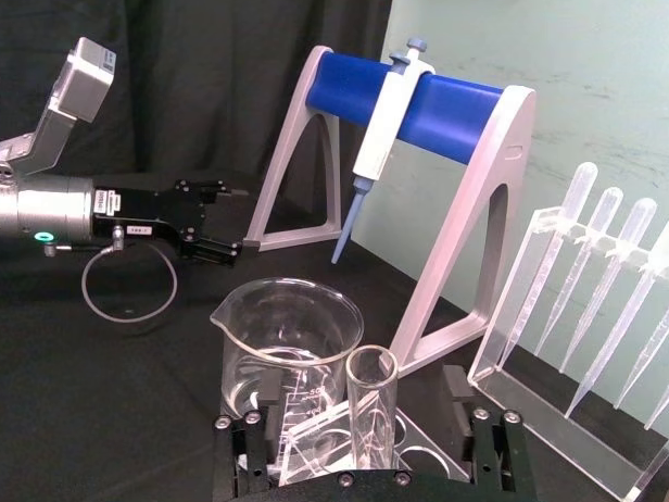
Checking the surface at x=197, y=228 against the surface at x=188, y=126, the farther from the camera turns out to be the surface at x=188, y=126.
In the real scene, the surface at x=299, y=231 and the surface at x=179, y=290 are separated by 22.5cm, point to point.
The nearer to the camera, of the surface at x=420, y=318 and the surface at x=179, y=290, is the surface at x=420, y=318.
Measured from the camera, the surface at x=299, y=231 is 65.8cm away.
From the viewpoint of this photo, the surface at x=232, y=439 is 13.2cm away.
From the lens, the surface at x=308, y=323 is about 33.0cm away.
